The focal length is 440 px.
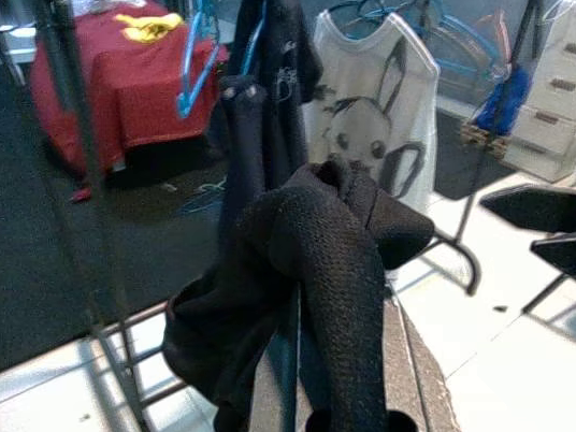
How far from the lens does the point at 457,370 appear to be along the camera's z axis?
1111 mm

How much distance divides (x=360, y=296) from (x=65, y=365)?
1161 millimetres

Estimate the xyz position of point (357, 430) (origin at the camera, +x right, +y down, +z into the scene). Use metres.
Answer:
(0.010, 0.031, 0.063)

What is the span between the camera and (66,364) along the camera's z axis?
1.049m

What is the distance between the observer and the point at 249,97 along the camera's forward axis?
1.875ft

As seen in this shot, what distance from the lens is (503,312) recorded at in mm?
1296

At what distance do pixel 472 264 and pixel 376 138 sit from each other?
760 millimetres

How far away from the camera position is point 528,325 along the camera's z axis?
1.253 metres

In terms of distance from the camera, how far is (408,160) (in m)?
0.722

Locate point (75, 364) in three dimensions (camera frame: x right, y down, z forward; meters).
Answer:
(-0.499, 0.351, 1.049)

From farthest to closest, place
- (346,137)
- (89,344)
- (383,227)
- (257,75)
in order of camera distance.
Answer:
(89,344)
(346,137)
(257,75)
(383,227)

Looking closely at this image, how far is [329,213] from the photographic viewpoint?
8.3 cm

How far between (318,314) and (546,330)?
1.421 meters

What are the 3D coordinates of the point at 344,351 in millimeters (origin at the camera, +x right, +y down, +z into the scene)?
(9, 21, 68)

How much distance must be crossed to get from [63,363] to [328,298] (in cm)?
116.1

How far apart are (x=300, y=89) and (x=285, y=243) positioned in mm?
631

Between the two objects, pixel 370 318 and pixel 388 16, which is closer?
pixel 370 318

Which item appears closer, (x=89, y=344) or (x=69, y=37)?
(x=69, y=37)

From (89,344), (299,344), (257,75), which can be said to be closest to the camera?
(299,344)

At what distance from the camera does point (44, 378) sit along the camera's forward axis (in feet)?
3.330

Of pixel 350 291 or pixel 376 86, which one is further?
pixel 376 86

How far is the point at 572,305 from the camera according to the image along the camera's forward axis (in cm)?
131.5

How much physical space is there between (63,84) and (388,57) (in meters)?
0.478
